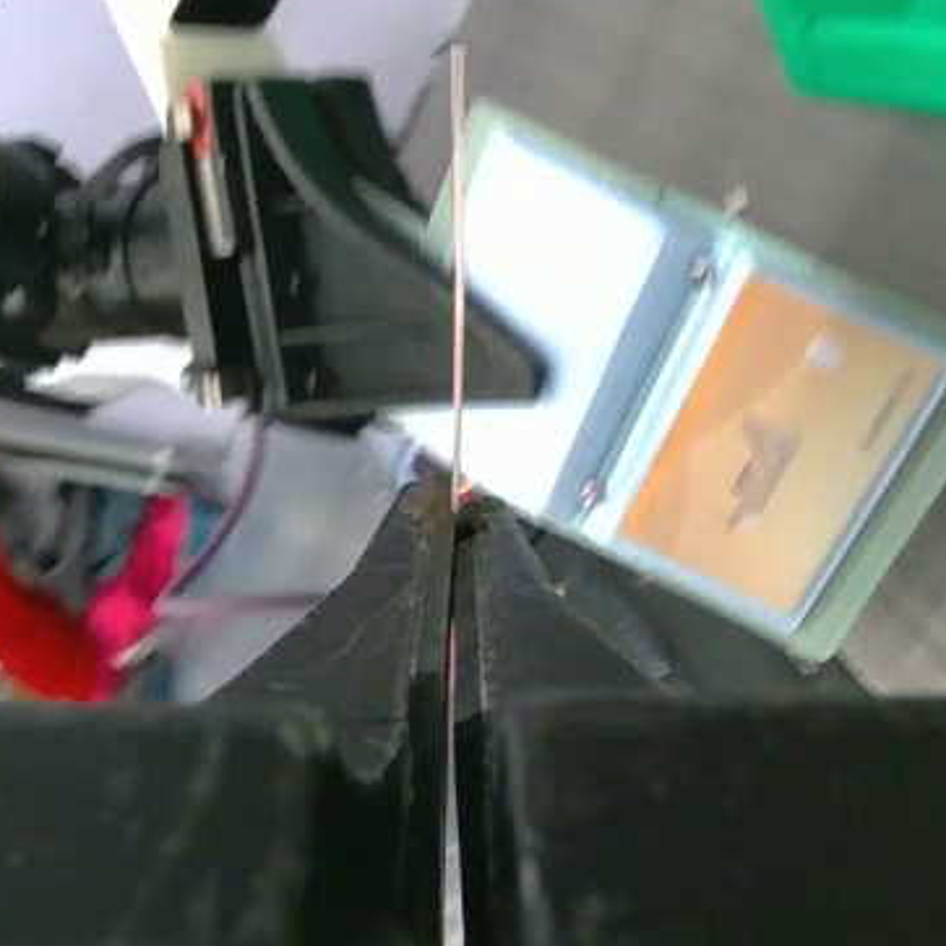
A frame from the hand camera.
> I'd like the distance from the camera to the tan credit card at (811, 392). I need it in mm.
283 mm.
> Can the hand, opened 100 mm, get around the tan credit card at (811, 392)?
Yes.
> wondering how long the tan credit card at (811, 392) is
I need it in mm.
81 mm.
